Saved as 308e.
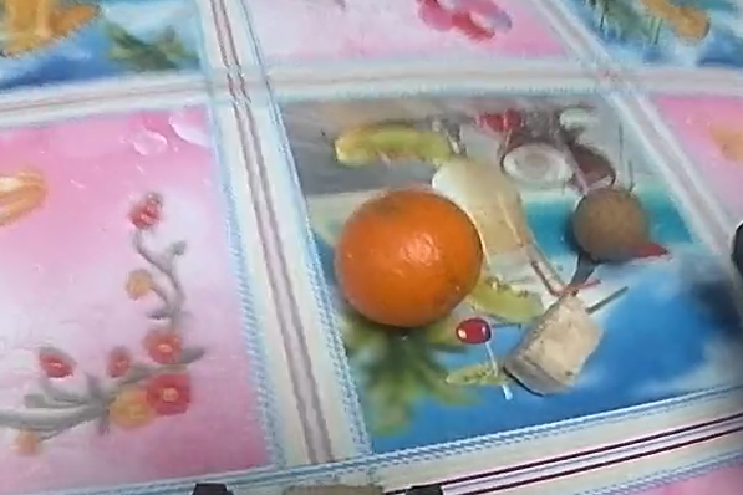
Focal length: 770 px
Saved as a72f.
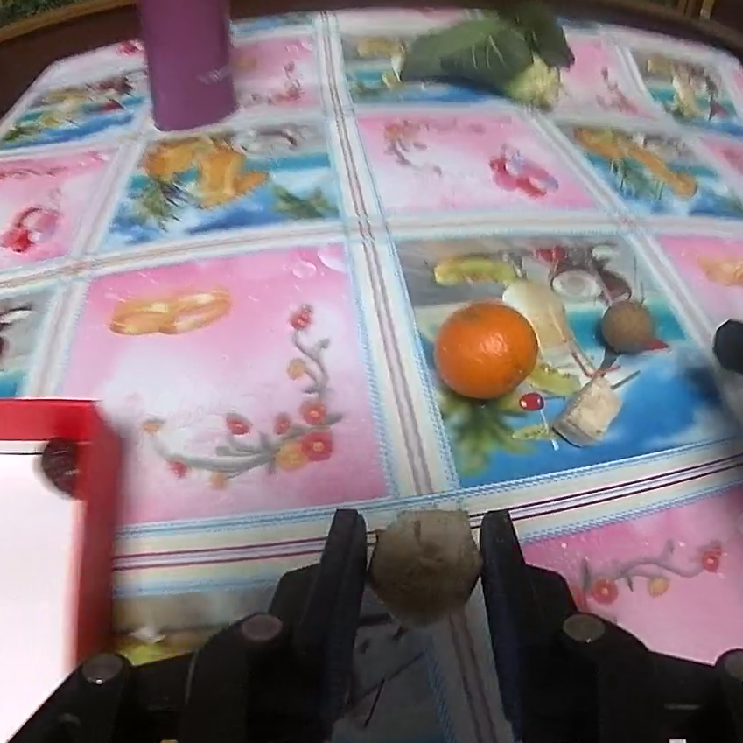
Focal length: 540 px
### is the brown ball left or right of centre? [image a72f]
Right.

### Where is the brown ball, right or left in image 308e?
Right.

